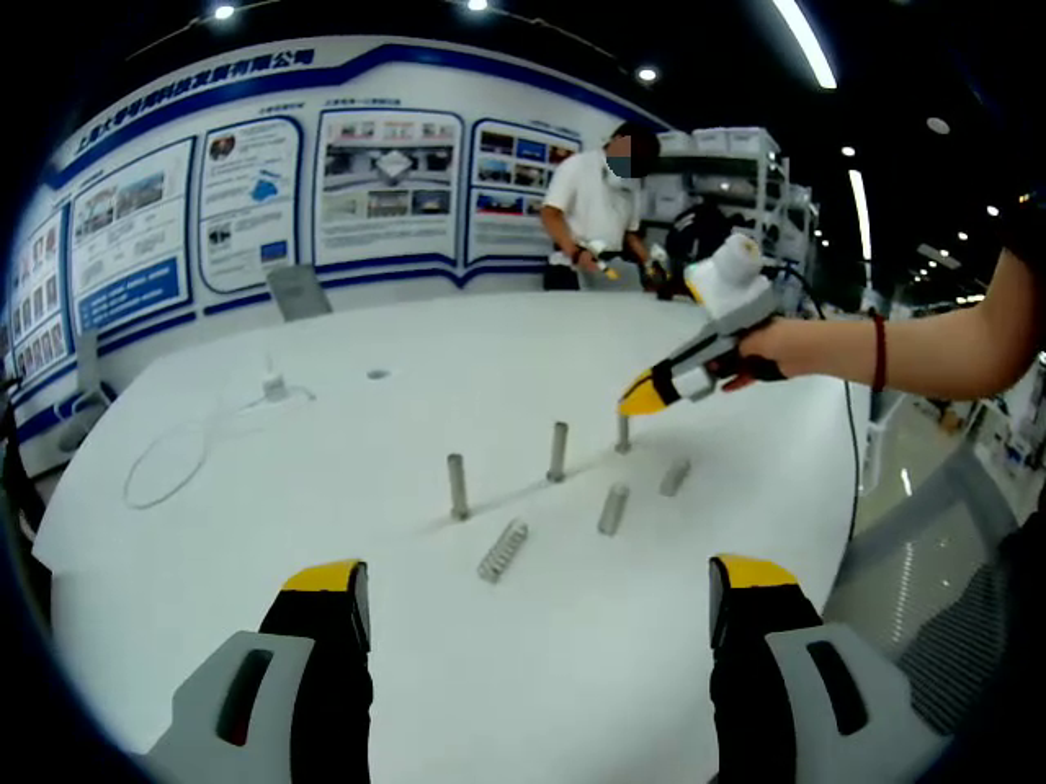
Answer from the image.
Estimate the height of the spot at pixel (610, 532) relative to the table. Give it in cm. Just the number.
0.0
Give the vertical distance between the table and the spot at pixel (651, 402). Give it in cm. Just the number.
7.4
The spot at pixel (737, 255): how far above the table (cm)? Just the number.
22.0
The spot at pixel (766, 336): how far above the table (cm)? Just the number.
15.8
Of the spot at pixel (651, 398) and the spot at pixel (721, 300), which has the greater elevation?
spot at pixel (721, 300)
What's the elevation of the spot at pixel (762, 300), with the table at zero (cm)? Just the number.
18.8
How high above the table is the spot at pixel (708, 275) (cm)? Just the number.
19.7
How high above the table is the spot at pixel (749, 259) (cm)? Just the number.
21.9
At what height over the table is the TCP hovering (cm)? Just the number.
10.4
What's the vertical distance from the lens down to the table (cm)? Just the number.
20.7
